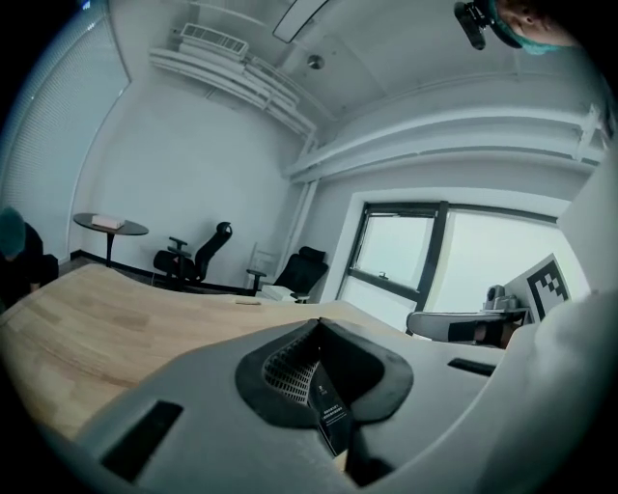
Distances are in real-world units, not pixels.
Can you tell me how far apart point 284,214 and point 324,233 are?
0.89 metres

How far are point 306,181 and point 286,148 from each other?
0.77m

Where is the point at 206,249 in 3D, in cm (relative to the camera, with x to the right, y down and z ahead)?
(-128.7, 2.3, 153.5)

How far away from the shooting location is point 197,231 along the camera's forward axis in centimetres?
166.5

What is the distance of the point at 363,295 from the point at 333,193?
139.8cm

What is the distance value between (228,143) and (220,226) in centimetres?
123.3

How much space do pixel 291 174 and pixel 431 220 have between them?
1.96 m

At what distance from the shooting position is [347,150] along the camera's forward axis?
4.564 ft

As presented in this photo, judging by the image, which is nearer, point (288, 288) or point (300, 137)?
point (288, 288)

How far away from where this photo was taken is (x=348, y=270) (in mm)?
1819

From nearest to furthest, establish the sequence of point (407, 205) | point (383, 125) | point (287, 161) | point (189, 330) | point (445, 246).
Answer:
point (189, 330) → point (383, 125) → point (445, 246) → point (407, 205) → point (287, 161)

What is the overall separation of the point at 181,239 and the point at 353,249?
2.28 meters

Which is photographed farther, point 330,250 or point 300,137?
point 300,137

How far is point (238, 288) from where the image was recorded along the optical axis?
6.912 ft

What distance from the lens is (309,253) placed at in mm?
1834

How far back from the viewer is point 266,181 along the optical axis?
213.4 centimetres

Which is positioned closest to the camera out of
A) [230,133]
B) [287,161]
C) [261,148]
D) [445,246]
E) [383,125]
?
[383,125]

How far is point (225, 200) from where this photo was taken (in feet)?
6.00

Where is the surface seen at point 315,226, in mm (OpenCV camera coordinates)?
(28, -308, 2103)

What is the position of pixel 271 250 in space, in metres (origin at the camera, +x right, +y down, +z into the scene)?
(-0.681, 0.048, 2.353)

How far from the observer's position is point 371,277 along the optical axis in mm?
1557

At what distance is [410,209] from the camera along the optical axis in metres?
1.36

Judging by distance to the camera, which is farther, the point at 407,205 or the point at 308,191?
the point at 308,191
